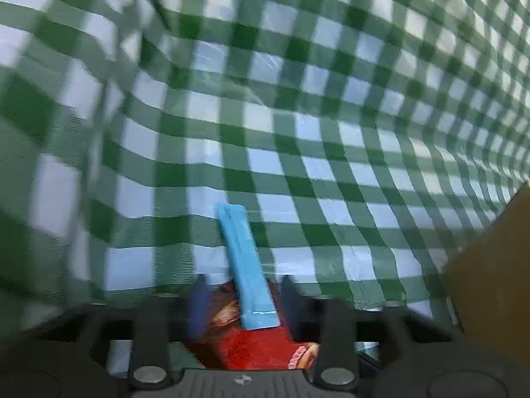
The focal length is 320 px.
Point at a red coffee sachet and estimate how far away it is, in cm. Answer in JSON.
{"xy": [254, 341], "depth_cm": 18.3}
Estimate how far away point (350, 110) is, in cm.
37.1
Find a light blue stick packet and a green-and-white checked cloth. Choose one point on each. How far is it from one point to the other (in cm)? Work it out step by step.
Light blue stick packet: at (248, 267), depth ≈ 21.6 cm
Green-and-white checked cloth: at (339, 98), depth ≈ 35.9 cm
Gap across the image ≈ 20.5 cm
Depth gap = 35.9 - 21.6 = 14.3 cm
Distance = √(gap across the image² + depth gap²) = √(20.5² + 14.3²) = 25.0 cm
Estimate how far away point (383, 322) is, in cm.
8.4
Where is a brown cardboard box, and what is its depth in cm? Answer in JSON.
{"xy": [511, 295], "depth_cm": 19.6}
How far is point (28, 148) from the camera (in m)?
0.093
